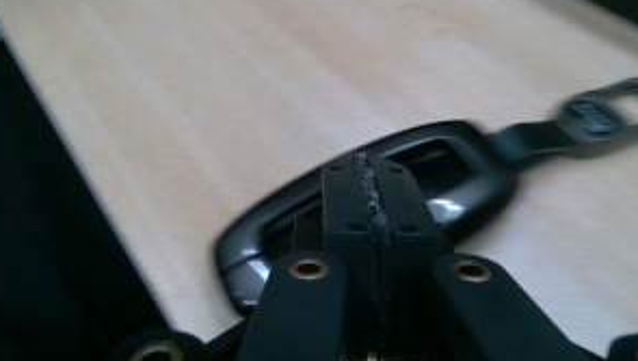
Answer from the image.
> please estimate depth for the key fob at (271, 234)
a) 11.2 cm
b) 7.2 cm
a
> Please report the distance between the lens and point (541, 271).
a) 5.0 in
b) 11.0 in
a
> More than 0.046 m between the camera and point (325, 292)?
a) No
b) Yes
b
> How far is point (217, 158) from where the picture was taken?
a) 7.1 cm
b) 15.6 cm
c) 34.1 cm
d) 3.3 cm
b
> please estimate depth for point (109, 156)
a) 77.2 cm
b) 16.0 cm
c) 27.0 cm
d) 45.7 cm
b
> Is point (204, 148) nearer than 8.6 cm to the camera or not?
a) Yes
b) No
b
